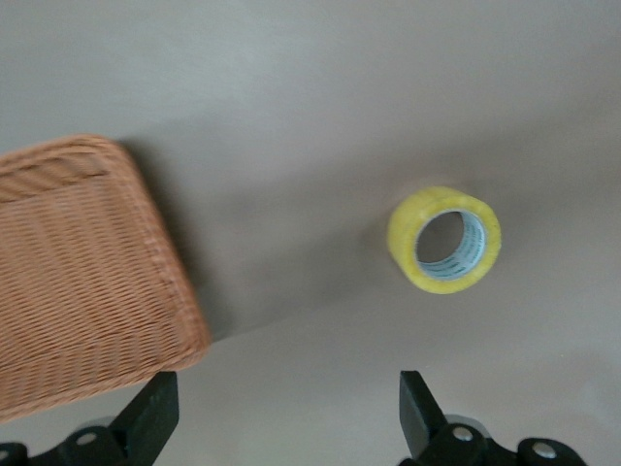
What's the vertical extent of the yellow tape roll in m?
0.043
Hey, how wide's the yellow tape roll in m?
0.110
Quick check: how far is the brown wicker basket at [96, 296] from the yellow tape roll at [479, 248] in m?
0.423
